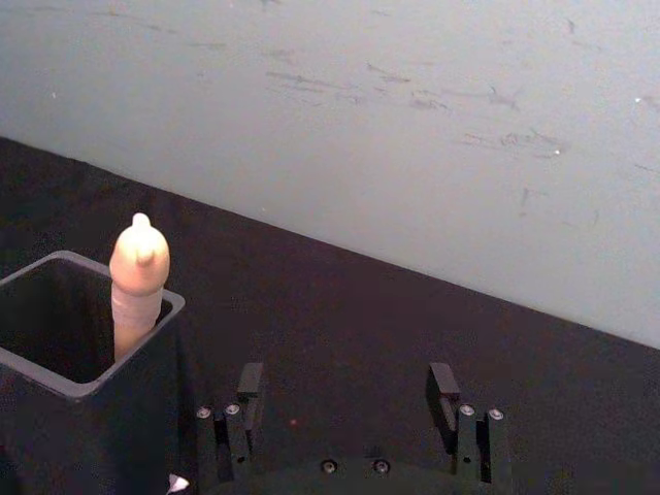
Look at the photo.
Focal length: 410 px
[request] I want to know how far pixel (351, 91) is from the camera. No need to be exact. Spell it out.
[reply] thirty-seven centimetres
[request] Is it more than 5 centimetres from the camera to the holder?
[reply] yes
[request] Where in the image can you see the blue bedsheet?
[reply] not in the image
